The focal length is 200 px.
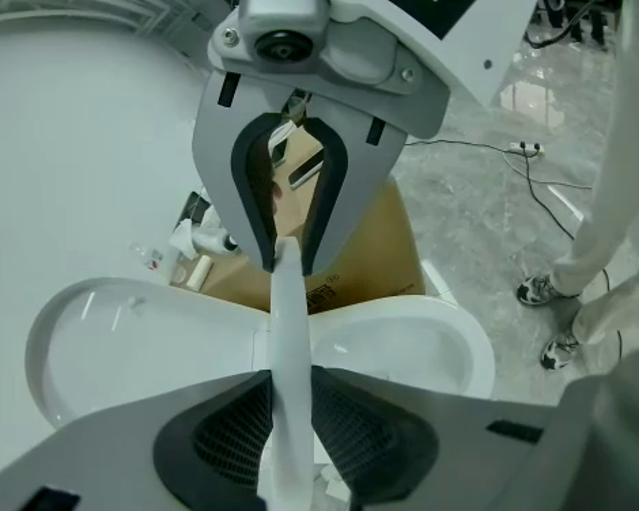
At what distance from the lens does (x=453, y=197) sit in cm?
99.6

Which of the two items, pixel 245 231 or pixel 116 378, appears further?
pixel 116 378

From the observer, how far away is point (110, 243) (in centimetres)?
50.0

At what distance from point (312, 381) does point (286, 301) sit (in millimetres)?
50

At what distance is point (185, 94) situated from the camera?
1.545 m

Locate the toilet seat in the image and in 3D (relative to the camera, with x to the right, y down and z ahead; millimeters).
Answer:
(393, 344), at (223, 258, 568)

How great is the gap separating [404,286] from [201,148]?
2.324 ft

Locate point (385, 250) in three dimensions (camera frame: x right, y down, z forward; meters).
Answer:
(0.170, -0.013, 0.528)

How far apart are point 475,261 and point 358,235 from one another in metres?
0.678

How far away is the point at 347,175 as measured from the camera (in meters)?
0.094

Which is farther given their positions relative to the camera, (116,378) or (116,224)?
(116,224)

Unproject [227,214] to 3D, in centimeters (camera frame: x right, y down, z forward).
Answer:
(-4.8, -2.3, 10.1)

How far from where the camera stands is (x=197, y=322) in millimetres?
422

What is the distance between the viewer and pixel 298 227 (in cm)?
42.5

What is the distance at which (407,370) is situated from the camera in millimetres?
575

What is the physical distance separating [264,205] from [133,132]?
1.373 m

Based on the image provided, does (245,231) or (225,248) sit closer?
(245,231)

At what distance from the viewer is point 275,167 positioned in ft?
2.296
